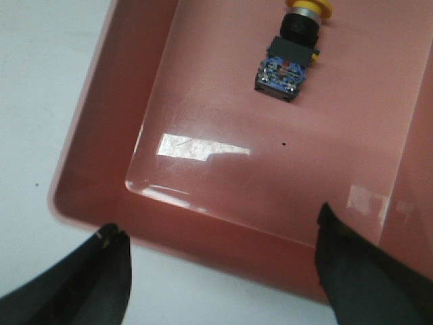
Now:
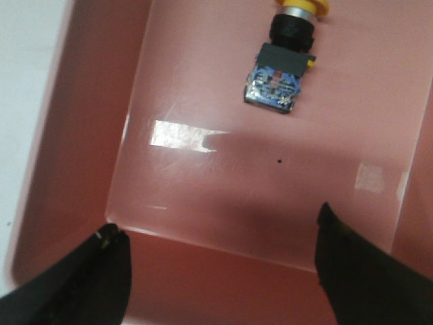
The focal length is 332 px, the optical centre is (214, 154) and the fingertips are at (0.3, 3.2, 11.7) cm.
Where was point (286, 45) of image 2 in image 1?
[294, 39]
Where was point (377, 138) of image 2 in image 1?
[372, 129]
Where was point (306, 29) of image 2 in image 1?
[312, 27]
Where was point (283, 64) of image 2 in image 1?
[291, 55]
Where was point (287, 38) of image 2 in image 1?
[295, 34]
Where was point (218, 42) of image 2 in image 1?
[234, 36]
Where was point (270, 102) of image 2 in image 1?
[278, 87]
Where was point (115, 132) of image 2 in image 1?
[138, 113]
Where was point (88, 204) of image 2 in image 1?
[110, 171]
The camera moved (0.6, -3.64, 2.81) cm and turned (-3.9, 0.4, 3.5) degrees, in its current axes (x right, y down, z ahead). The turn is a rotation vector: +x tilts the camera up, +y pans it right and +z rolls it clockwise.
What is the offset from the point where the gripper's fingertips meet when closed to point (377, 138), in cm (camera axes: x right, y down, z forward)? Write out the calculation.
Match in image 1: (372, 129)
Lens distortion: small
With the camera's turn undone = (372, 129) rotated by (3.9, -0.4, -3.5) degrees = (368, 97)
Parallax in y = 97 - 138 = -41 px
Pixels from centre = 97 - 154 = -57 px
Depth = (focal length * move down - pixels from centre * move ahead) / parallax = (332 * (-3.64) - (-57) * 2.81) / (-41) = (-1208.48 - (-160.17)) / (-41) = -1048.31 / (-41) = 25.6 cm
Right of the camera = (x - centre x) * depth / focal length = (377 - 214) * 25.6 / 332 = 12.6 cm
Down from the camera = (y - centre y) * depth / focal length = (138 - 154) * 25.6 / 332 = -1.2 cm
Offset = (right, down, depth) - fingertips = (12.6, -1.2, 25.6) - (0.3, 3.2, 11.7) = (12.3, -4.4, 13.9) cm
Is that point where the fingertips would close? no
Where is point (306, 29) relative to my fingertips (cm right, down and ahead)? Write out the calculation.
Match in image 1: (312, 27)
Lens distortion: small
With the camera's turn undone = (312, 27) rotated by (3.9, -0.4, -3.5) degrees = (304, -5)
Parallax in y = -5 - 29 = -34 px
Pixels from centre = -5 - 154 = -159 px
Depth = (focal length * move down - pixels from centre * move ahead) / parallax = (332 * (-3.64) - (-159) * 2.81) / (-34) = (-1208.48 - (-446.79)) / (-34) = -761.69 / (-34) = 22.4 cm
Right of the camera = (x - centre x) * depth / focal length = (306 - 214) * 22.4 / 332 = 6.2 cm
Down from the camera = (y - centre y) * depth / focal length = (29 - 154) * 22.4 / 332 = -8.4 cm
Offset = (right, down, depth) - fingertips = (6.2, -8.4, 22.4) - (0.3, 3.2, 11.7) = (5.9, -11.6, 10.7) cm
Is that point where the fingertips would close? no
